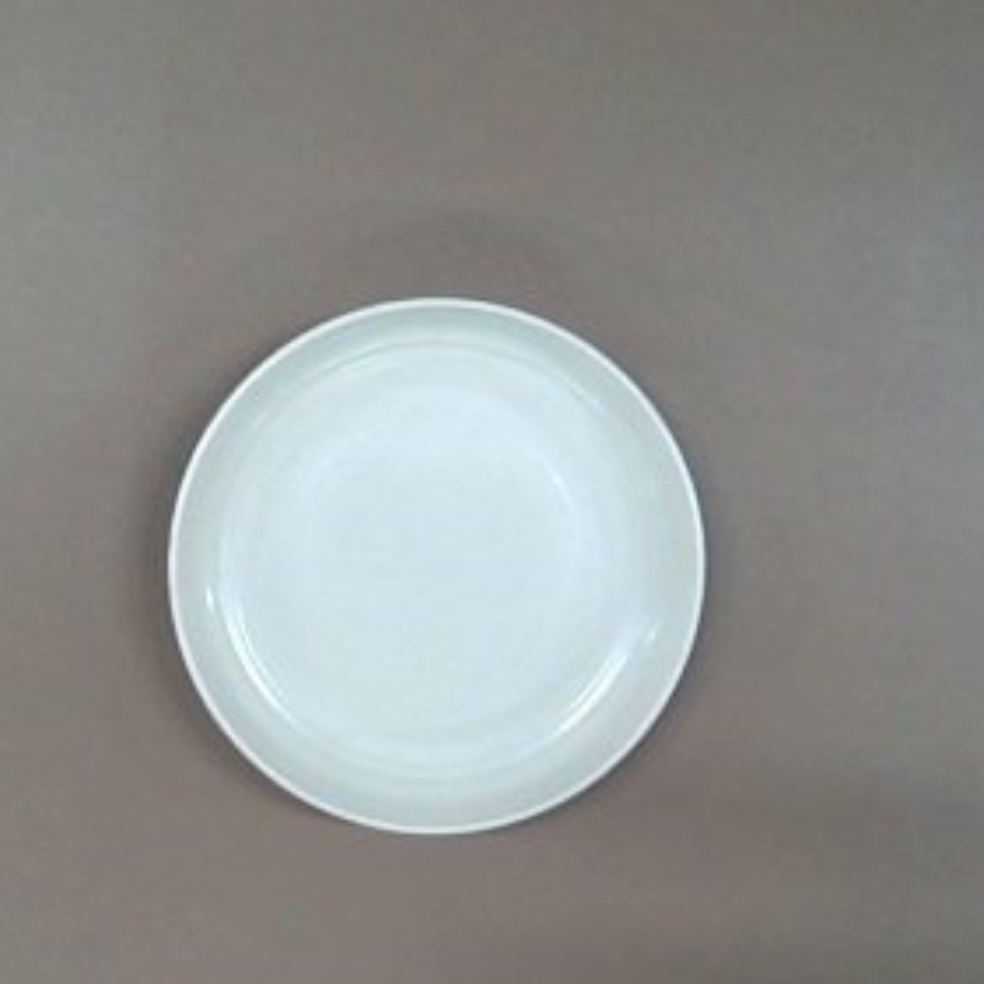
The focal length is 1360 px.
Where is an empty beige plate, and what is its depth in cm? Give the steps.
Pixel: (439, 565)
Edges: (169, 569), (705, 569)
Apparent span = 705 - 169 = 536 px
True span ~ 20.0 cm
Depth = focal length * true span / apparent span = 1360 * 20.0 / 536 = 50.7 cm
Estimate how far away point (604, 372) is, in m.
0.494
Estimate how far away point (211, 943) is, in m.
0.549
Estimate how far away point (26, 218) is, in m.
0.499
